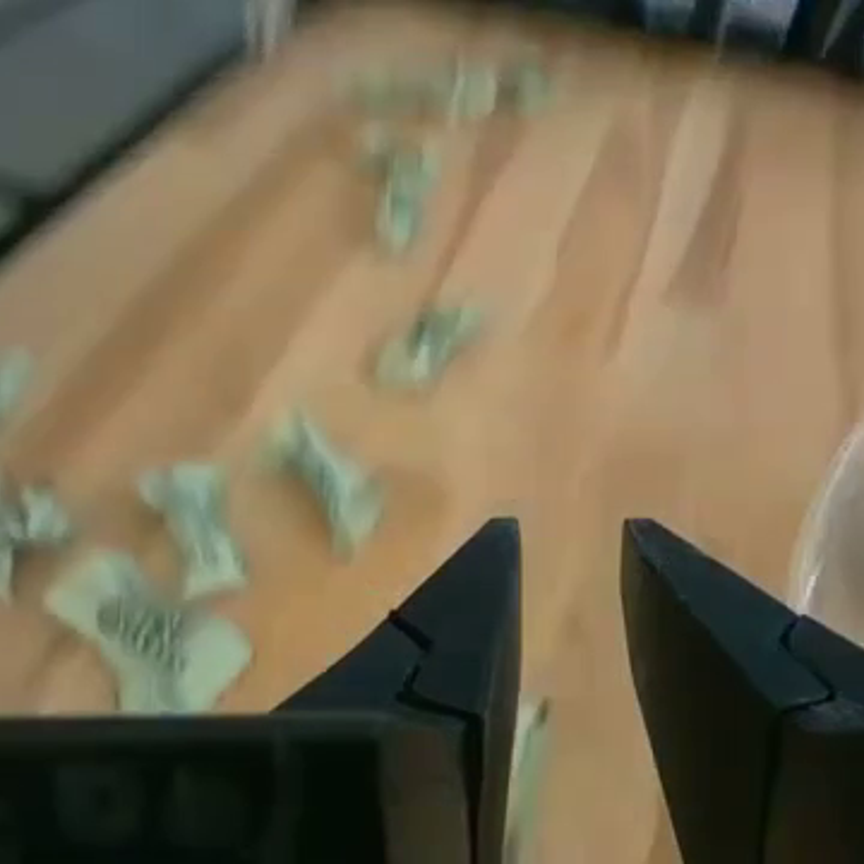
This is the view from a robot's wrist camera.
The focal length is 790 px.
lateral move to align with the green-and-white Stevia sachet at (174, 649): 11.2 cm left.
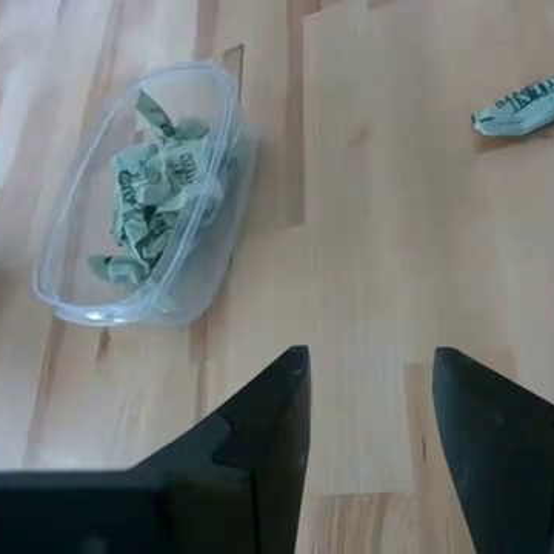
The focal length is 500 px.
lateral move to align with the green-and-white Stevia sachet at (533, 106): 8.0 cm right.
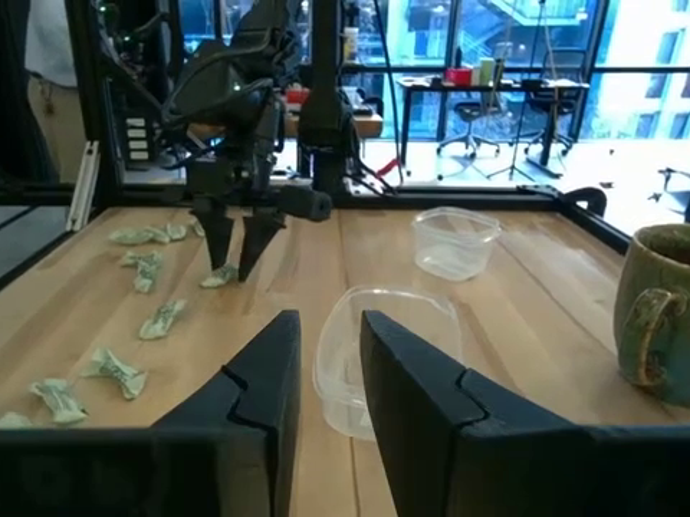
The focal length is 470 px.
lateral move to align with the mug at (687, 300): 23.5 cm right.
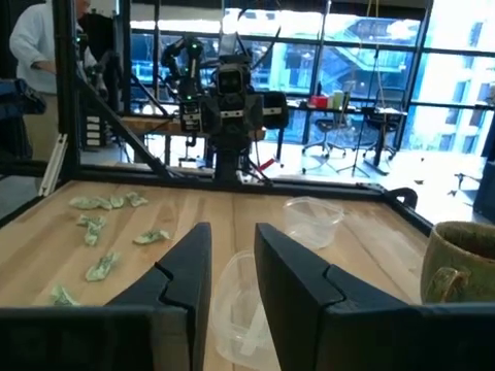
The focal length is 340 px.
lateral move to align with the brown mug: 23.4 cm right.
